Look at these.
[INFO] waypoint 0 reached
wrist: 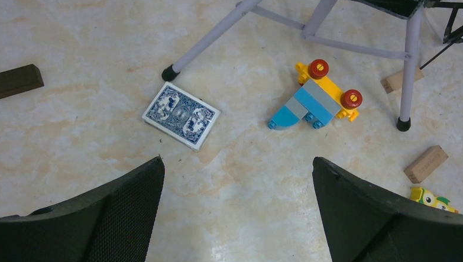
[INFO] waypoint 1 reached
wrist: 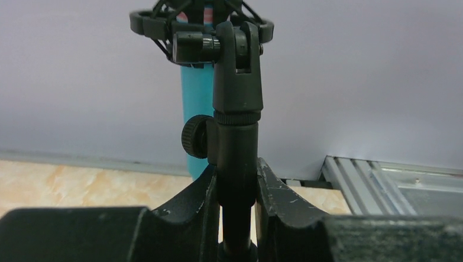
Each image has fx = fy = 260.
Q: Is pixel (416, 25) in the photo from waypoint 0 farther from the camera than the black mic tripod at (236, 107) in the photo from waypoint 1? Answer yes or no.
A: yes
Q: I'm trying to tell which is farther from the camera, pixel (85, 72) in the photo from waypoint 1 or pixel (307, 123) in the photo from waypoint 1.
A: pixel (307, 123) in the photo from waypoint 1
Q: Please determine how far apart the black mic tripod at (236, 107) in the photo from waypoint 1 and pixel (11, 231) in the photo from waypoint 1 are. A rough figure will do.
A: 79 millimeters
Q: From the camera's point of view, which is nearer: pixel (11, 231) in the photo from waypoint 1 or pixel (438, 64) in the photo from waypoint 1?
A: pixel (11, 231) in the photo from waypoint 1
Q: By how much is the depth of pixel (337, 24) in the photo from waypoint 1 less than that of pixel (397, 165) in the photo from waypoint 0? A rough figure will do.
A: 99 millimeters
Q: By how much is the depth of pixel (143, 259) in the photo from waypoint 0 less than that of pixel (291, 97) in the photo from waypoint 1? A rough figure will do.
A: 236 millimeters
